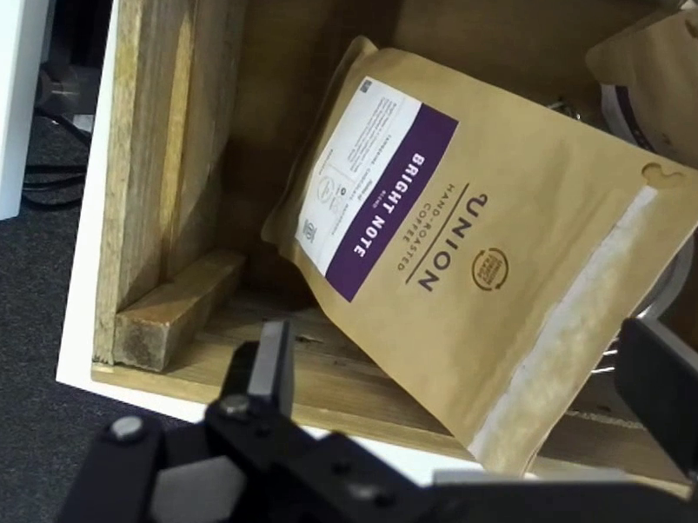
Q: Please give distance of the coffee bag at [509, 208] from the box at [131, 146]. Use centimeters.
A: around 15.0 centimeters
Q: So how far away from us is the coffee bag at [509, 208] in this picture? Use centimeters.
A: around 23.6 centimeters
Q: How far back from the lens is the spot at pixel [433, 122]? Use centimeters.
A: around 26.7 centimeters
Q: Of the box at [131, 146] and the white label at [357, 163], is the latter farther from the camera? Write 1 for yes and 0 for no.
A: 1
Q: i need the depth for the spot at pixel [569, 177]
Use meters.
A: around 0.221 meters
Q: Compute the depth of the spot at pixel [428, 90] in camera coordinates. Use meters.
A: around 0.270 meters
